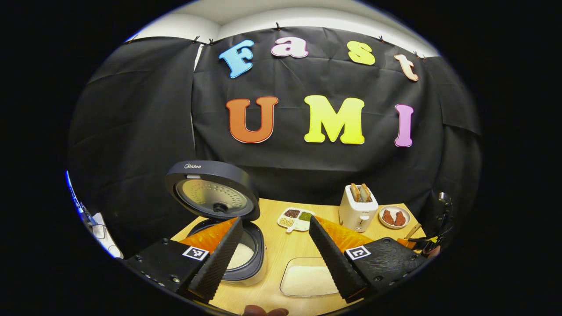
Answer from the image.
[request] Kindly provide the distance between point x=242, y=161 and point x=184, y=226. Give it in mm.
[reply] It comes to 693 mm.
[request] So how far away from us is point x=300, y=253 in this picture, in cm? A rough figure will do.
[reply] Roughly 37 cm from the viewpoint.
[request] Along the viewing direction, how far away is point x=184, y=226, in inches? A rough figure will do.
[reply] Somewhere near 28 in.
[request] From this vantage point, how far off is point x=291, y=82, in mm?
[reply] About 660 mm from the camera.
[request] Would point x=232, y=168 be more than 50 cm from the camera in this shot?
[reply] No
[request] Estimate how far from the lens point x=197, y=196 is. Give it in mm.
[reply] Roughly 291 mm.
